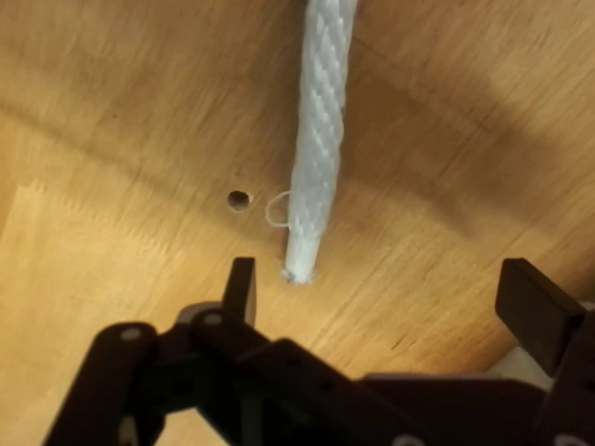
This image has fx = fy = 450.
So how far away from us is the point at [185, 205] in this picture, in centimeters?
Approx. 20cm.
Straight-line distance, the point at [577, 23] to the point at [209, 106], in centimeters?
Approx. 13cm.
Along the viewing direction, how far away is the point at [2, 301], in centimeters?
Approx. 23cm.
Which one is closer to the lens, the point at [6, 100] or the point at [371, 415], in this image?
The point at [371, 415].
